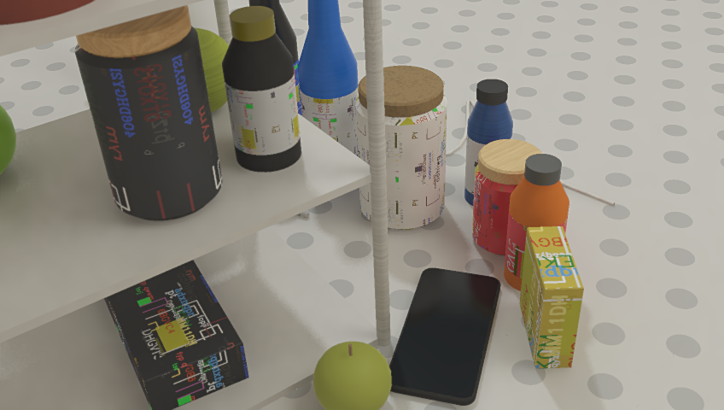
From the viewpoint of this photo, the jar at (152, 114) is 50cm away.
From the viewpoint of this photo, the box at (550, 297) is 61cm away.
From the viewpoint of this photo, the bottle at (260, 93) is 56cm away.
